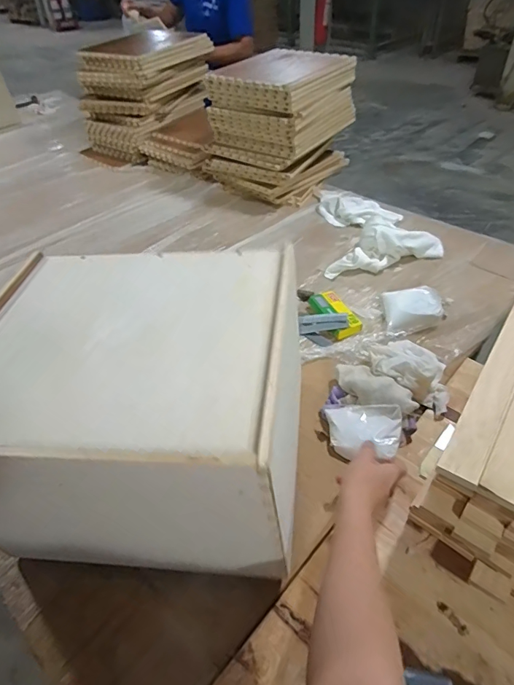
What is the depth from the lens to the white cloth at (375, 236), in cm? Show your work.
Opposite edges: (320, 195), (443, 255)
Real span across the view ≈ 35.7 cm
Span in the image = √((443 - 320)² + (255 - 195)²) = 137 px
Focal length ≈ 420 px
Distance = focal length × real span / span in the image = 420 × 35.7 / 137 = 109.4 cm
